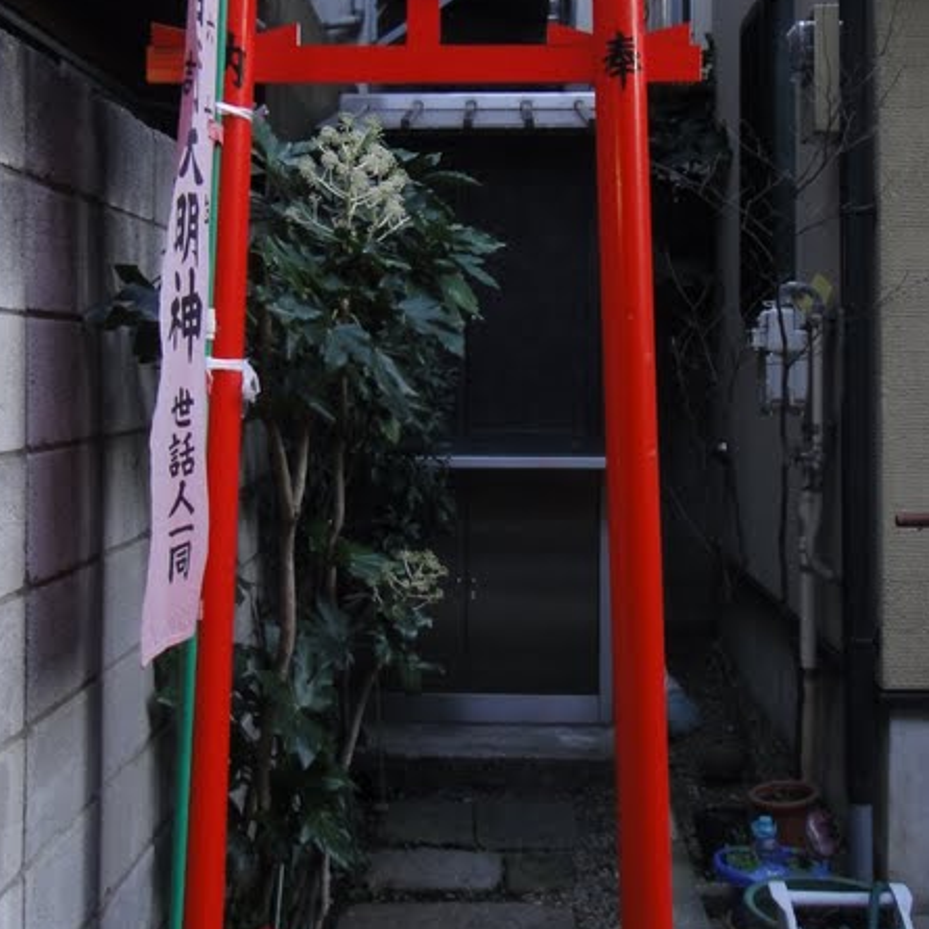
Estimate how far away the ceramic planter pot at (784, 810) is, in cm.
569.1
